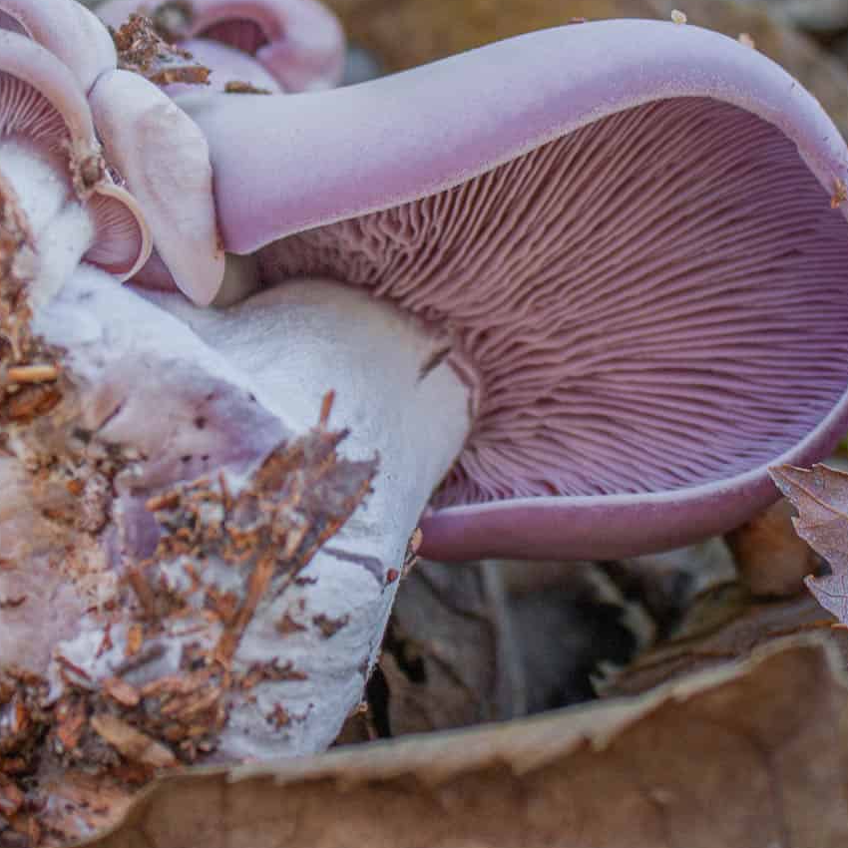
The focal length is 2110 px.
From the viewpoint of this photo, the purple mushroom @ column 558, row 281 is 242 mm away.
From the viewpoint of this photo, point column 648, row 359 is 250 mm away.
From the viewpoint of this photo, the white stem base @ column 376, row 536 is 220 mm away.
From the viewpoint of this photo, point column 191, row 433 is 212 mm away.
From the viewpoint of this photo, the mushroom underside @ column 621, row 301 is 246 mm away.
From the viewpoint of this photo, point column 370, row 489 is 221 mm away.
